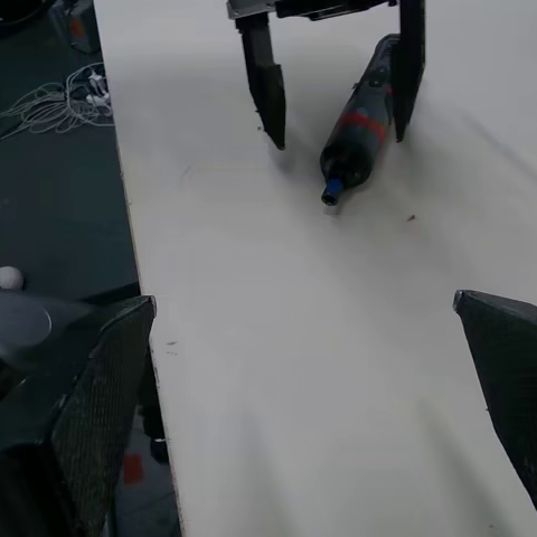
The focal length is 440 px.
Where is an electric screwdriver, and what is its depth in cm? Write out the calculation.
Pixel: (358, 139)
Opposite edges: (343, 110), (387, 132)
Apparent span = √((387 − 343)² + (132 − 110)²) = 49 px
Real span ≈ 3.2 cm
Distance = focal length × real span / apparent span = 440 × 3.2 / 49 = 28.7 cm
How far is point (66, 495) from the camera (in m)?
0.061
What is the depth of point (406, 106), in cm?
23.9
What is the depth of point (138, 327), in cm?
9.5
